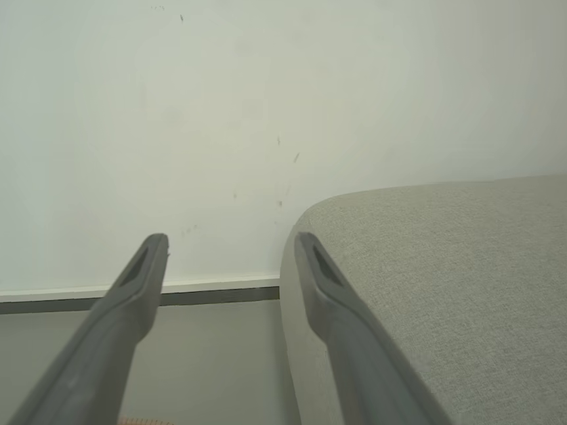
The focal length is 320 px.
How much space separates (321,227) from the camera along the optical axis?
43.9cm

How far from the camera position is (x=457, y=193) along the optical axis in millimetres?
454

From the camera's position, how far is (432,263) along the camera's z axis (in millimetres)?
327

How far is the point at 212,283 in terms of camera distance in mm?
700

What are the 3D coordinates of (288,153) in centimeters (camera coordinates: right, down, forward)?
(0.8, -10.7, 60.3)

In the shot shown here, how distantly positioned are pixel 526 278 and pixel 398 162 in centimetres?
37.2

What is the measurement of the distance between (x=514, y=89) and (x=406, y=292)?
49.7 centimetres

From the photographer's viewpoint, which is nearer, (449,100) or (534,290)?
(534,290)

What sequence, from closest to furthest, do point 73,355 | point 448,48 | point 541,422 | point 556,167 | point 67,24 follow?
point 73,355, point 541,422, point 67,24, point 448,48, point 556,167

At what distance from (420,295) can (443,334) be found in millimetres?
44

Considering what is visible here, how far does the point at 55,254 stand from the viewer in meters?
0.633

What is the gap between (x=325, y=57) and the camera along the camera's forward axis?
1.774 feet

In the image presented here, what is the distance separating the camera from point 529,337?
24.3cm

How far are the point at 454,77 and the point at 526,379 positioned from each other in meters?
0.508

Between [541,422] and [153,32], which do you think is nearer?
[541,422]

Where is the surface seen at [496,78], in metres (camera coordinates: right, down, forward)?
(0.356, -0.225, 0.587)

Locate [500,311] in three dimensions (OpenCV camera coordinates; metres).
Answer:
(0.172, 0.079, 0.266)

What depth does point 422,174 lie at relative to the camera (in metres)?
0.652

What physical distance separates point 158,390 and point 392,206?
51.4 centimetres

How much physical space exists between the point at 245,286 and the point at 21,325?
1.764 feet

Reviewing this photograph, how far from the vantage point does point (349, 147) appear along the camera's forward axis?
611 mm

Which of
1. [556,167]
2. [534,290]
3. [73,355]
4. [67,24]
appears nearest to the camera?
[73,355]

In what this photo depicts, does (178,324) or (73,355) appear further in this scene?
(178,324)
